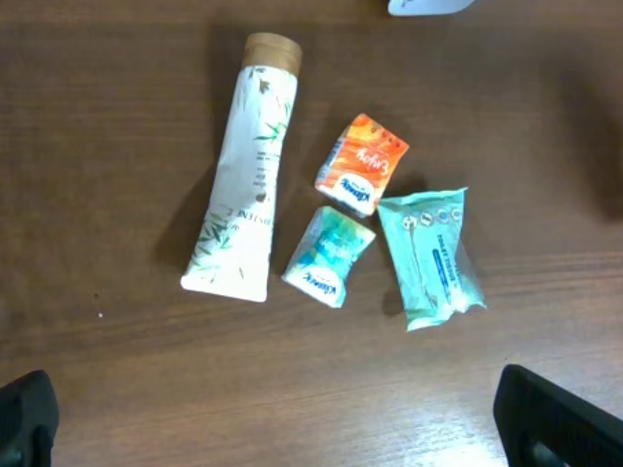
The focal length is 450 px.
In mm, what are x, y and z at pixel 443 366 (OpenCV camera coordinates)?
(124, 125, 430)

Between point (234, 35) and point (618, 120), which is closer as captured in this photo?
point (234, 35)

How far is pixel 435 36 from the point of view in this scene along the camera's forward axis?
447 millimetres

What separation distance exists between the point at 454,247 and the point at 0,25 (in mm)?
416

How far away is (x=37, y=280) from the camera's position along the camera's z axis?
0.334 meters

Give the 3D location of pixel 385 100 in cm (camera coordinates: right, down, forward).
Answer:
(6.9, -12.5, 42.8)

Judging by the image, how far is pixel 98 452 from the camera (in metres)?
0.339

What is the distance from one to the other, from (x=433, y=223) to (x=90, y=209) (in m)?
0.287

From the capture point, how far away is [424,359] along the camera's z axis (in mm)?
425

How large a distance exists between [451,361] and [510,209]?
16.3cm

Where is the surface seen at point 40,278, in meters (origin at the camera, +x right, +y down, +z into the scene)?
(-0.213, 0.035, 0.335)

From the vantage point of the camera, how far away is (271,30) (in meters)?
0.400

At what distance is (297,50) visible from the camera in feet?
1.186

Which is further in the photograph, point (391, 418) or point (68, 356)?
point (391, 418)

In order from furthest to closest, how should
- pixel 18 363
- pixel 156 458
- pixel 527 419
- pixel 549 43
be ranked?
pixel 549 43, pixel 156 458, pixel 18 363, pixel 527 419

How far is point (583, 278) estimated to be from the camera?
481 mm

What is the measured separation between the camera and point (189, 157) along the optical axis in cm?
37.3

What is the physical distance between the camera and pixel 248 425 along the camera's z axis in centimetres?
37.5

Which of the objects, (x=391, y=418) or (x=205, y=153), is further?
(x=391, y=418)

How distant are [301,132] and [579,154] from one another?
303 millimetres

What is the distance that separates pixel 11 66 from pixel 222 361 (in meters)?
0.294

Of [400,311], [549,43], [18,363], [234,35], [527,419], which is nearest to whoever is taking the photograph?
[527,419]

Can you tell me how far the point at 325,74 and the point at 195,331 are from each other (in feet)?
0.841
